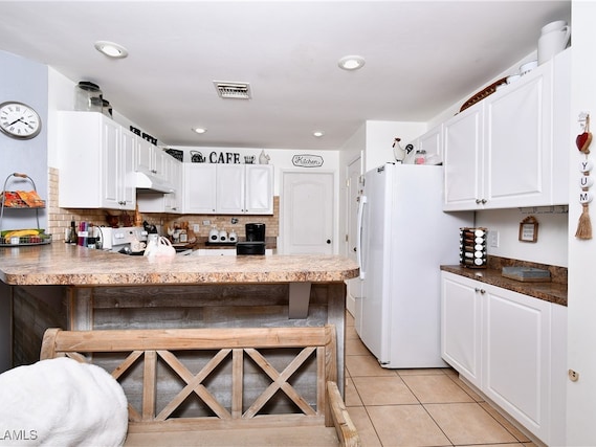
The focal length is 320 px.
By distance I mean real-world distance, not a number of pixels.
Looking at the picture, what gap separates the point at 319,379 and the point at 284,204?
3.92 meters

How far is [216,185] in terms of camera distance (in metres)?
4.54

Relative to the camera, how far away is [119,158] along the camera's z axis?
2777 millimetres

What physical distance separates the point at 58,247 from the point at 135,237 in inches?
49.0

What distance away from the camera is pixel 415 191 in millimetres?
2628

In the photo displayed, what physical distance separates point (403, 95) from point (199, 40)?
1.73m

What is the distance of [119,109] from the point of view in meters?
3.19

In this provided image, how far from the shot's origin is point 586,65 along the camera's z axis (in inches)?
51.5

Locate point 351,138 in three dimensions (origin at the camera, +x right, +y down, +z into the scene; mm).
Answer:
(699, -1111, 4173)

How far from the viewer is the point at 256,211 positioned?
4620mm

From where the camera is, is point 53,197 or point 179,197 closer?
point 53,197

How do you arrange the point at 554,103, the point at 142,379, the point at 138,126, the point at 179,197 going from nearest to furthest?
1. the point at 142,379
2. the point at 554,103
3. the point at 138,126
4. the point at 179,197

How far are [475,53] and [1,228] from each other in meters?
3.30

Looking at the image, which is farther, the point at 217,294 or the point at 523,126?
the point at 523,126

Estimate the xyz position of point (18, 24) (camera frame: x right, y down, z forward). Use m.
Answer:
(-1.59, -1.13, 1.82)

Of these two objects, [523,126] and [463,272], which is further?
[463,272]

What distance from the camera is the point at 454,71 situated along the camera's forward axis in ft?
7.66

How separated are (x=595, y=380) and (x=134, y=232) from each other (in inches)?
135

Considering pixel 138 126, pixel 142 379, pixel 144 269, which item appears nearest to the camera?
pixel 144 269

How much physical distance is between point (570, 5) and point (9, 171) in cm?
339

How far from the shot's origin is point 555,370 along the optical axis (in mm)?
1532

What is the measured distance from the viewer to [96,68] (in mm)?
2316

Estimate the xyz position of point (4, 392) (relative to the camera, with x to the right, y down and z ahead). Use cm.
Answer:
(-66, 38, 72)
